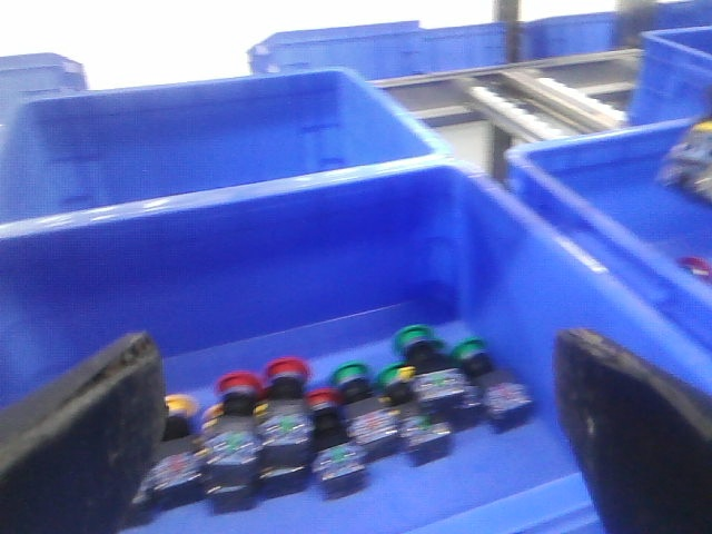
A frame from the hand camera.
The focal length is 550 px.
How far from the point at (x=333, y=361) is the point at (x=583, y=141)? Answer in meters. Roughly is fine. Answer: 0.31 meters.
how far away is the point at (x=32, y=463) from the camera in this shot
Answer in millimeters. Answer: 67 millimeters.
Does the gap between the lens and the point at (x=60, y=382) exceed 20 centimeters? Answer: No.
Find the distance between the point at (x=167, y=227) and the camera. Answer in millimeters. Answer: 438 millimeters.
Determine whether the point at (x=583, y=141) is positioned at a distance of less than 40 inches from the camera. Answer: Yes.
